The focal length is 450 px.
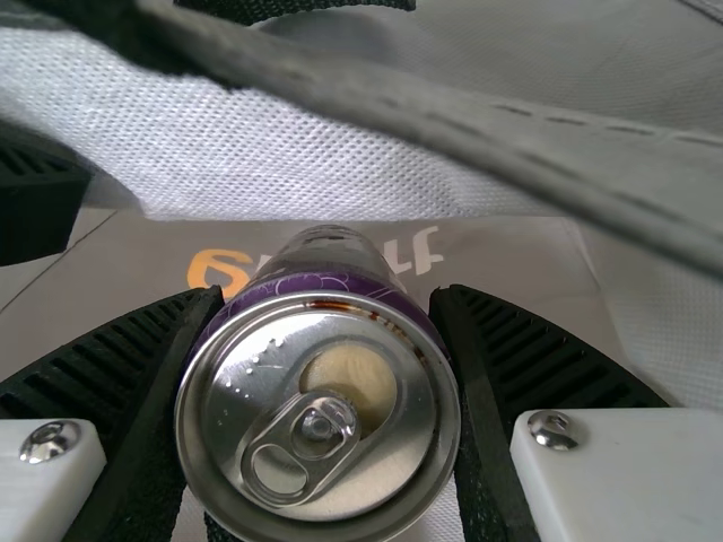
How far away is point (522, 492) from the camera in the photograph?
6.1 centimetres

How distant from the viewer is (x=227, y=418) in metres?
0.08

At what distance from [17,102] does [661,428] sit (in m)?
0.12

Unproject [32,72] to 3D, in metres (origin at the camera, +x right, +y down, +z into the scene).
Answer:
(-0.059, -0.035, 0.078)

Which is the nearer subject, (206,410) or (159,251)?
(206,410)

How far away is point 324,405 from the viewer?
8.1 centimetres

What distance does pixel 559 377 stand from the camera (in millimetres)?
80

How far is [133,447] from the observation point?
0.226 ft

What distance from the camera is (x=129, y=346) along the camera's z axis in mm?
88

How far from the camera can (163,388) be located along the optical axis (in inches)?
3.15

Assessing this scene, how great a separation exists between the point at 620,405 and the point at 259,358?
0.06m

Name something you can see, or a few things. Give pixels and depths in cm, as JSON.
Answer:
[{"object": "can", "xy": [328, 419], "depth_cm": 8.2}]

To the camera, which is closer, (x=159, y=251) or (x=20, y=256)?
(x=20, y=256)

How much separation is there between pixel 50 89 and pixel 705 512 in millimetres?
120

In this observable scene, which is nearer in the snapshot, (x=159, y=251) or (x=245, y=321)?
(x=245, y=321)

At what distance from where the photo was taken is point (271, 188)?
0.09m

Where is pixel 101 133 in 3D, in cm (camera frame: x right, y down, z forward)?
(-5.2, -2.7, 8.8)
